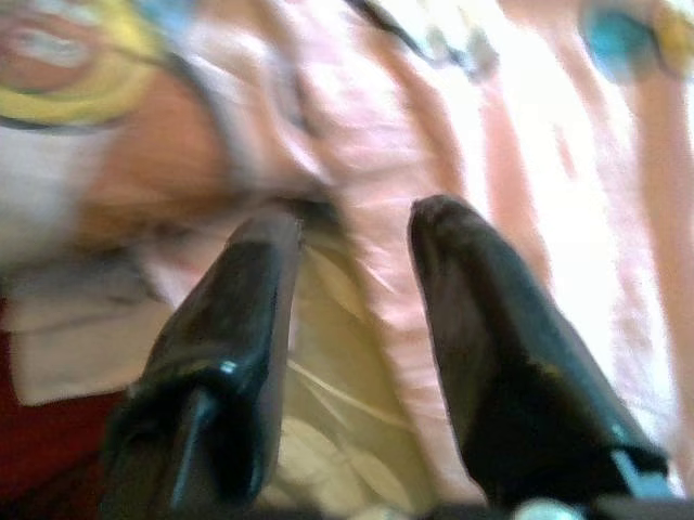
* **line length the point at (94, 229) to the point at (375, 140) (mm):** 123
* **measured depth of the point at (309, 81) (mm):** 185
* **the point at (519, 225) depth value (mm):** 198
